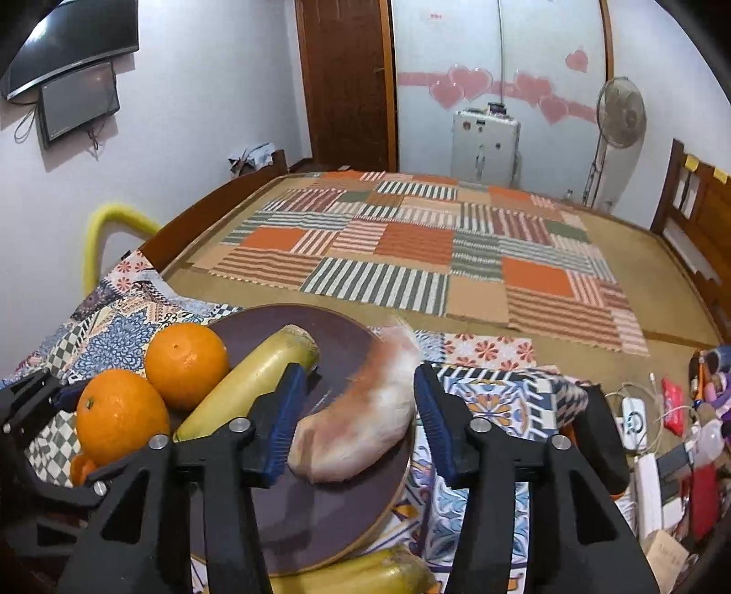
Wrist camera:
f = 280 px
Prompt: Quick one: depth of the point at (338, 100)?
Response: The point at (338, 100) sits about 2.08m away.

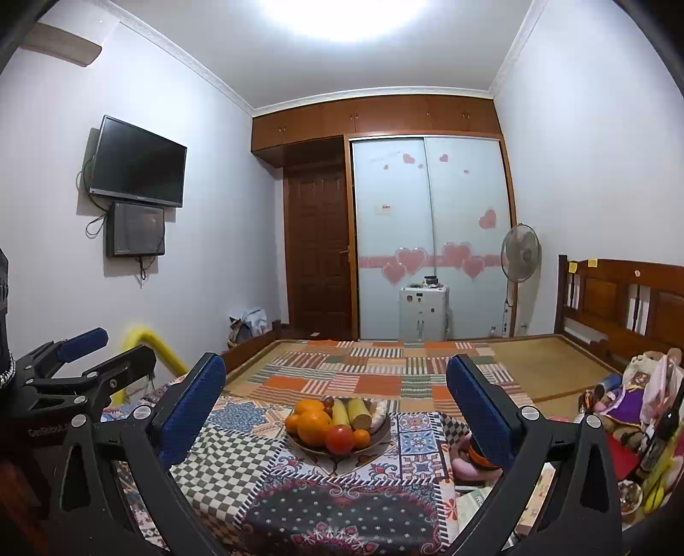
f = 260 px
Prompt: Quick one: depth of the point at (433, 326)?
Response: The point at (433, 326) sits about 1.88m away.

